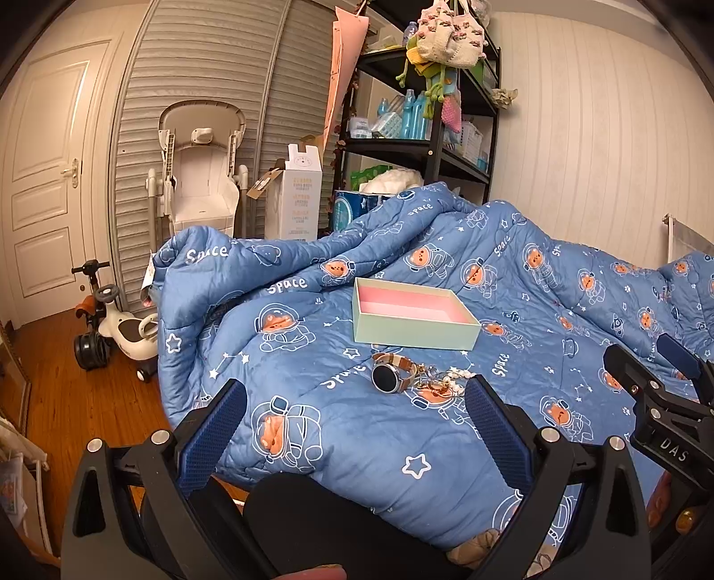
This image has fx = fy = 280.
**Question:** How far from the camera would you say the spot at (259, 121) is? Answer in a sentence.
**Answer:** From the viewpoint of this photo, the spot at (259, 121) is 132.6 cm away.

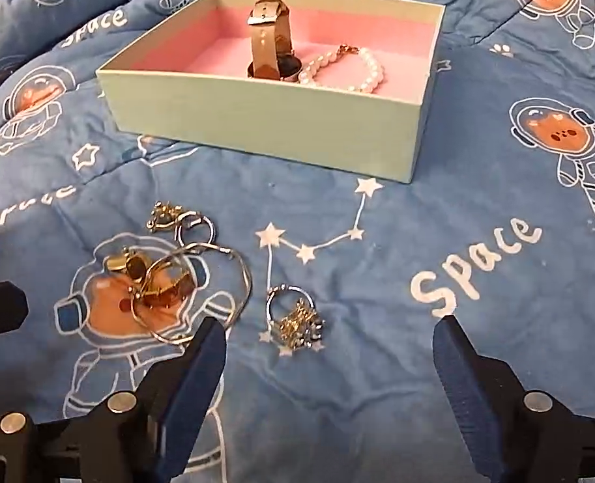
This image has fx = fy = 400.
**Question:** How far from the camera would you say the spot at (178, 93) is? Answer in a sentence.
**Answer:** From the viewpoint of this photo, the spot at (178, 93) is 20.8 cm away.

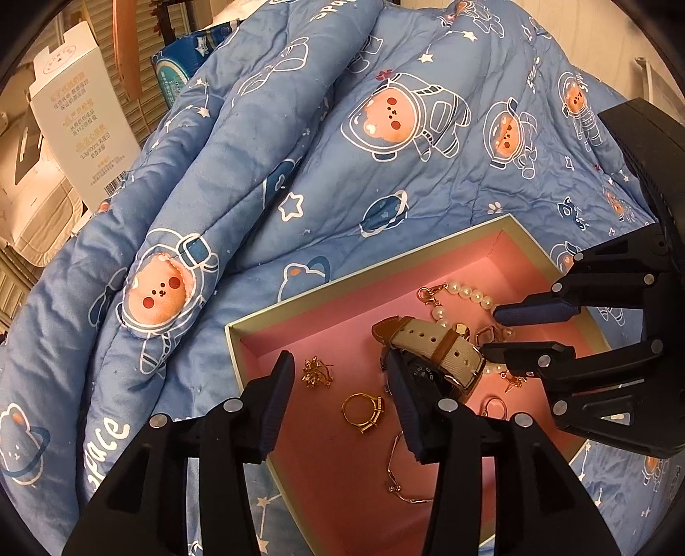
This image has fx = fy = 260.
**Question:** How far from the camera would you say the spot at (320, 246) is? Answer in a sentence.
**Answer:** From the viewpoint of this photo, the spot at (320, 246) is 20.0 cm away.

